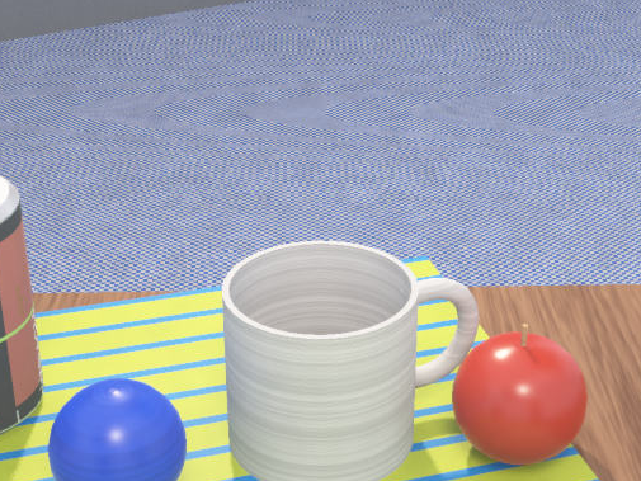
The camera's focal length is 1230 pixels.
Input: How far from the mug seen at column 334, row 382 is the ball seen at column 117, row 447? Answer in a sentence.
Output: The actual distance between the ball seen at column 117, row 447 and the mug seen at column 334, row 382 is close to 3.6 in.
Input: please estimate depth for the ball seen at column 117, row 447
Answer in a sentence.
Output: The camera is separated from the ball seen at column 117, row 447 by 19.3 in.
Input: Report the depth value at the spot at pixel column 580, row 267. Answer in a sentence.
Output: Measured from the camera, the spot at pixel column 580, row 267 is 89.4 in away.
Input: Depth to the mug seen at column 334, row 382, please. Answer in a sentence.
Output: The mug seen at column 334, row 382 is at a depth of 20.0 in.
Input: camera to the spot at pixel column 62, row 423 distance pls
Answer in a sentence.
Output: Measured from the camera, the spot at pixel column 62, row 423 is 19.8 in away.
Input: Range to the spot at pixel column 47, row 411? Answer in a sentence.
Output: The spot at pixel column 47, row 411 has a depth from the camera of 23.2 in.
Input: How far is the spot at pixel column 253, row 368 from where the picture was taken? Answer in a sentence.
Output: The distance from the camera to the spot at pixel column 253, row 368 is 20.3 in.
Input: Give me the direct distance from the spot at pixel column 62, row 423 to the spot at pixel column 64, row 259. Answer in a sentence.
Output: Taking depth into account, the spot at pixel column 62, row 423 and the spot at pixel column 64, row 259 are 72.6 in apart.
